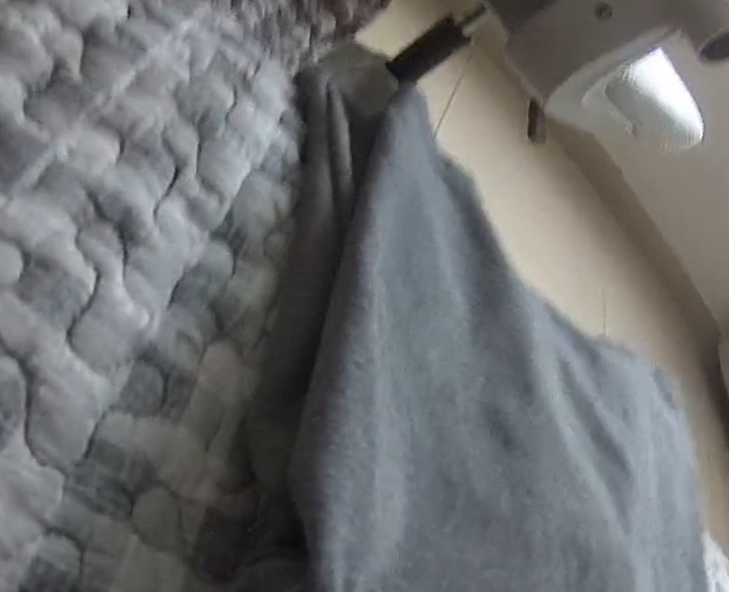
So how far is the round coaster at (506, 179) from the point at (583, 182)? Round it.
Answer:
I can't answer that: there isn't a round coaster in the photo.
